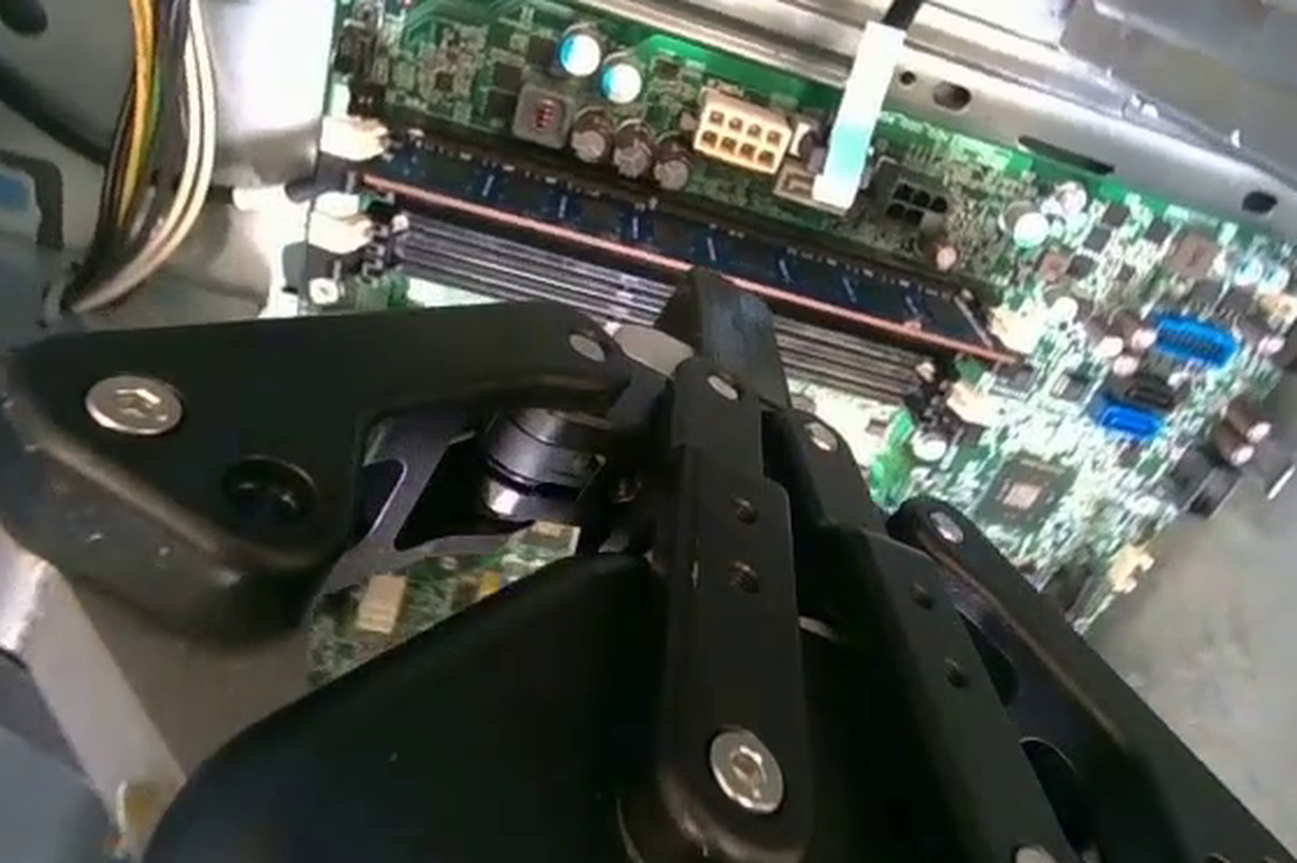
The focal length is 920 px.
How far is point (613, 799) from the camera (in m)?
0.064
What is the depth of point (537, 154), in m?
0.193
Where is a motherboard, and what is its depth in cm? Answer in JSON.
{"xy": [1047, 346], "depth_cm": 22.8}
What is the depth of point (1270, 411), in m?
0.238
